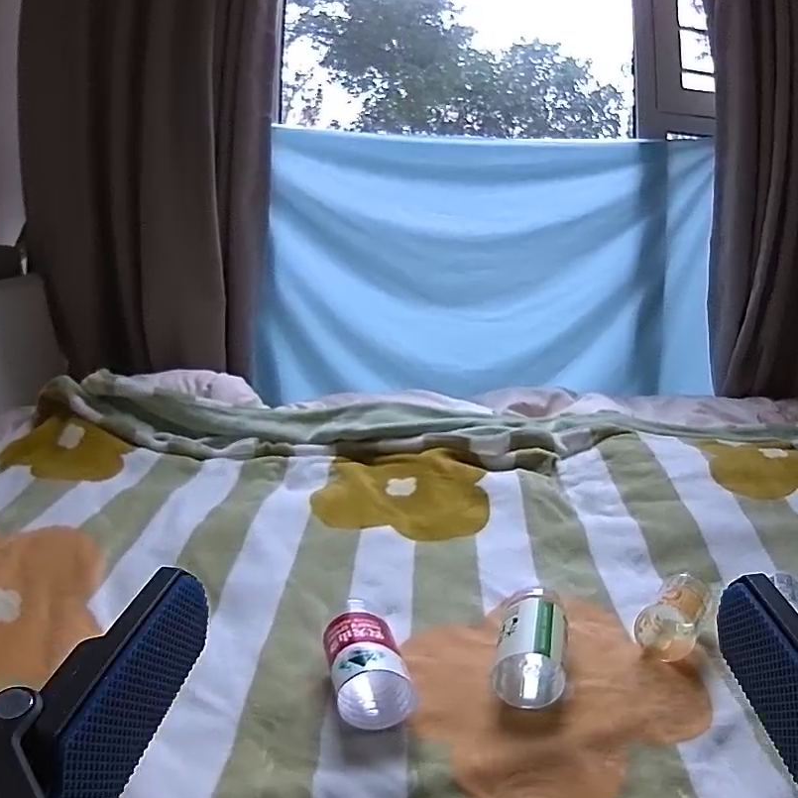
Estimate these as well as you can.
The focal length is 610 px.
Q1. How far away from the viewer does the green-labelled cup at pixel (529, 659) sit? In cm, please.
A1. 49.5

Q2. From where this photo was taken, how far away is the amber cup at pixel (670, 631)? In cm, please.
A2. 54.9

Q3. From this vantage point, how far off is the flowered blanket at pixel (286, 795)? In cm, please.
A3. 37.6

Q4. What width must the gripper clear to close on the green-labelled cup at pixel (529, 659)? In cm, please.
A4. 6.2

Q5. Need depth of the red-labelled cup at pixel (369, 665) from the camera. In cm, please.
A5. 47.0

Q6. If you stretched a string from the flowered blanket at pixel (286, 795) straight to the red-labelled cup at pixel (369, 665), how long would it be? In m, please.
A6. 0.133

